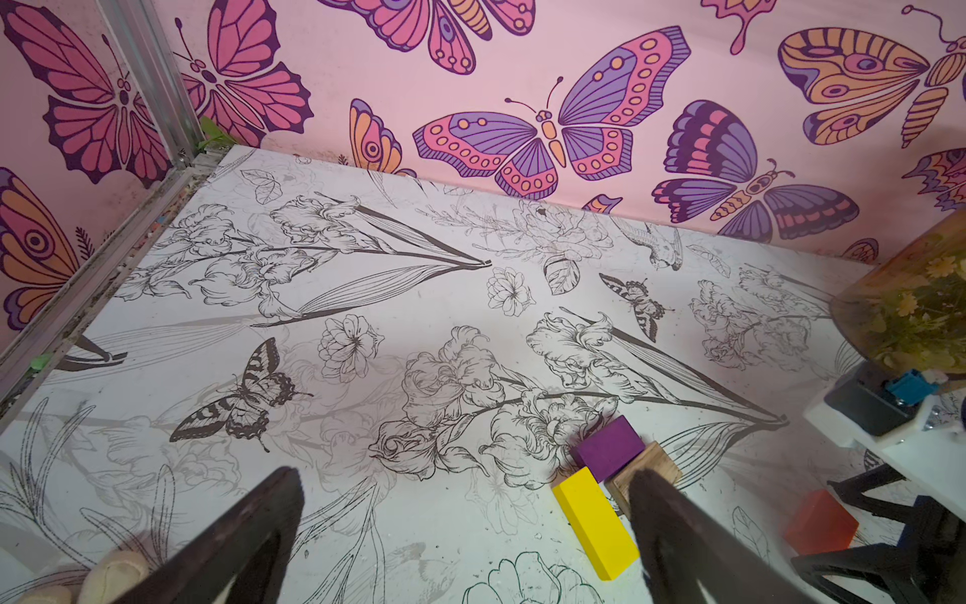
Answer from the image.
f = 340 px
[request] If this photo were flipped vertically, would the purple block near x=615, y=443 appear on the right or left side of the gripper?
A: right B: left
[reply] A
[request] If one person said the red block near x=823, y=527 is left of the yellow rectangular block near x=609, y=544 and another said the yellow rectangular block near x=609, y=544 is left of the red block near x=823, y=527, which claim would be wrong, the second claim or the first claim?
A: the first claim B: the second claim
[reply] A
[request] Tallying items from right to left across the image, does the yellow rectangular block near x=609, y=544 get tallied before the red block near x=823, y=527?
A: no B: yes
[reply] A
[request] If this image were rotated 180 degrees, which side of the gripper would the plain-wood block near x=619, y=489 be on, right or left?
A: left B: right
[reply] A
